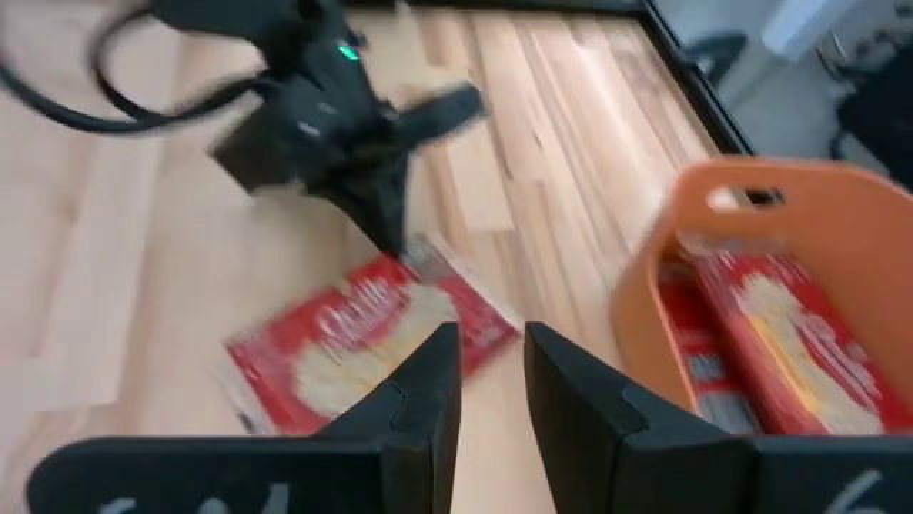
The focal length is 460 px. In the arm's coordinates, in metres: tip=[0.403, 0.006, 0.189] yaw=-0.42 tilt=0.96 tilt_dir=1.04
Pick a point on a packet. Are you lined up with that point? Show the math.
Packet: at (822, 391)
Going straight down, the gripper lands at: (417, 477)
Error right in the picture ≈ 0.241 m
Error up in the picture ≈ 0.044 m
Picture right, in the arm's axes = (cos(yaw), sin(yaw)) = (cos(-0.42), sin(-0.42)) = (0.913, -0.408)
Picture up, in the arm's axes = (-sin(yaw), cos(yaw)) = (0.408, 0.913)
Move = error right × picture right + error up × picture up = 0.241 × (0.913, -0.408) + 0.044 × (0.408, 0.913) = (0.238, -0.058) m
Goal = tip + move = (0.403, 0.006) + (0.238, -0.058) = (0.641, -0.052) m
Distance to move = √(0.238² + (-0.058)²) = 0.245 m
Lined up (within 0.02 m)? 0.245 ≥ 0.02, so no
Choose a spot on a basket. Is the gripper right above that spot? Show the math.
Basket: at (842, 219)
Going straight down, the gripper lands at: (417, 477)
Error right in the picture ≈ 0.280 m
Error up in the picture ≈ 0.156 m
Picture right, in the arm's axes = (cos(yaw), sin(yaw)) = (cos(-0.42), sin(-0.42)) = (0.913, -0.408)
Picture up, in the arm's axes = (-sin(yaw), cos(yaw)) = (0.408, 0.913)
Move = error right × picture right + error up × picture up = 0.280 × (0.913, -0.408) + 0.156 × (0.408, 0.913) = (0.319, 0.028) m
Goal = tip + move = (0.403, 0.006) + (0.319, 0.028) = (0.722, 0.034) m
Distance to move = √(0.319² + 0.028²) = 0.320 m
Lined up (within 0.02 m)? 0.320 ≥ 0.02, so no
